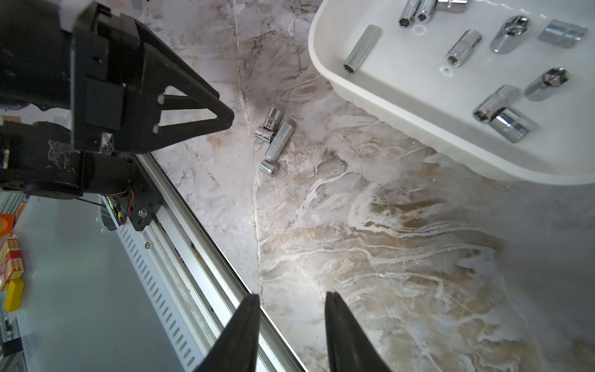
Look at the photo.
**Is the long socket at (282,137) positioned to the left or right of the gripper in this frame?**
I'm going with left.

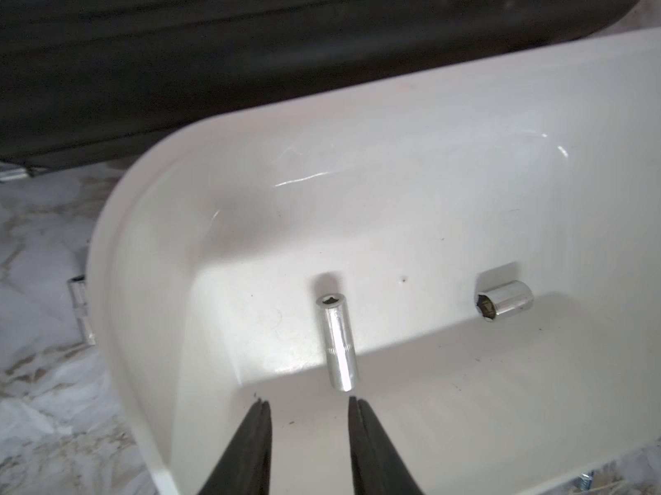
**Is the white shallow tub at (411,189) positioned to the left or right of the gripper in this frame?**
I'm going with right.

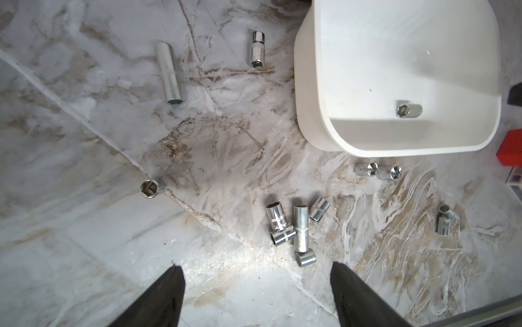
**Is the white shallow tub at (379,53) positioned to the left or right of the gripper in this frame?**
I'm going with right.

